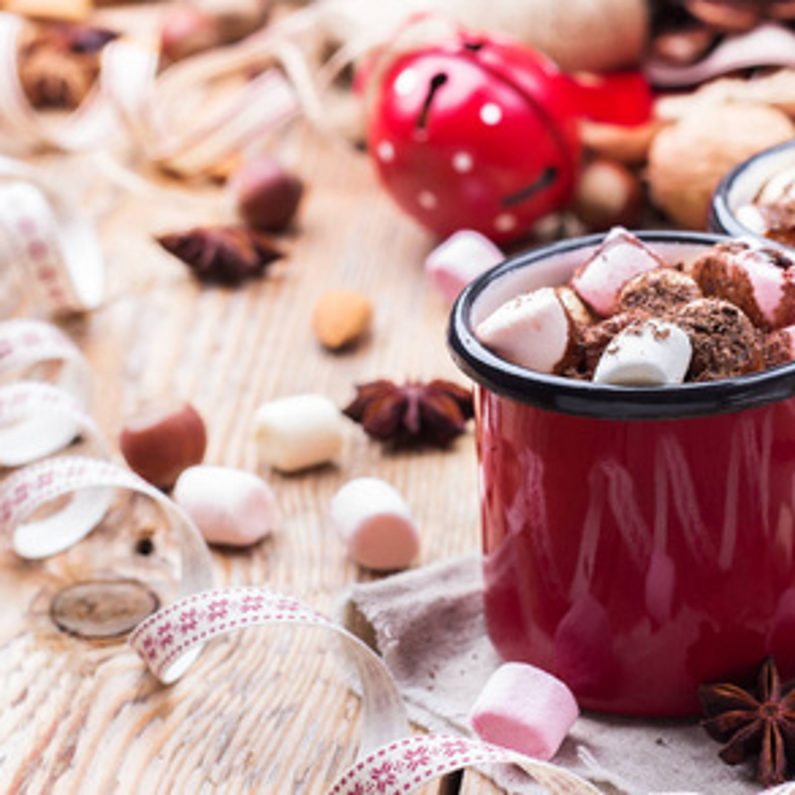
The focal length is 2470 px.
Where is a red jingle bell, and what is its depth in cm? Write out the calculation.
Position in the image: (476, 137)
Edge pixels: (373, 90), (573, 180)
Span in the image = √((573 − 373)² + (180 − 90)²) = 219 px
True span ≈ 6.1 cm
Depth = focal length × true span ÷ span in the image = 2470 × 6.1 ÷ 219 = 68.8 cm
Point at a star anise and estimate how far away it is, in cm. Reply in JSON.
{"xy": [777, 728], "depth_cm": 47.7}
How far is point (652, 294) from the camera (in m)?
0.487
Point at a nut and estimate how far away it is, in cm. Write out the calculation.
Position in the image: (709, 156)
Edge pixels: (652, 199), (774, 109)
Span in the image = √((774 − 652)² + (199 − 109)²) = 152 px
True span ≈ 4.1 cm
Depth = focal length × true span ÷ span in the image = 2470 × 4.1 ÷ 152 = 66.6 cm
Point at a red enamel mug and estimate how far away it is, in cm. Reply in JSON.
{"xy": [682, 500], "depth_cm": 46.9}
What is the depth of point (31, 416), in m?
0.600
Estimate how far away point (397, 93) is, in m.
0.681
